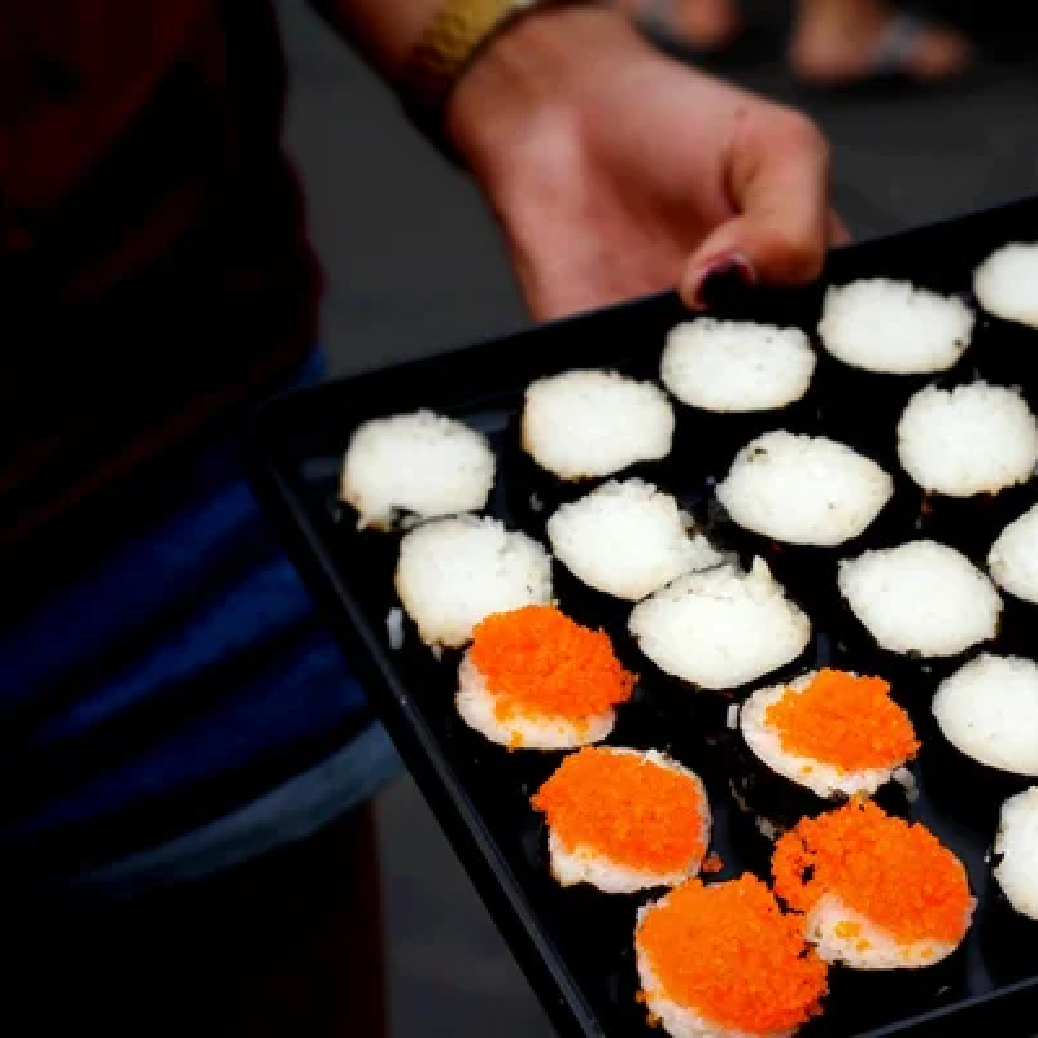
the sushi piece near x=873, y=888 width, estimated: 4.2 cm
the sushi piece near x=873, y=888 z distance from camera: 53.5 cm
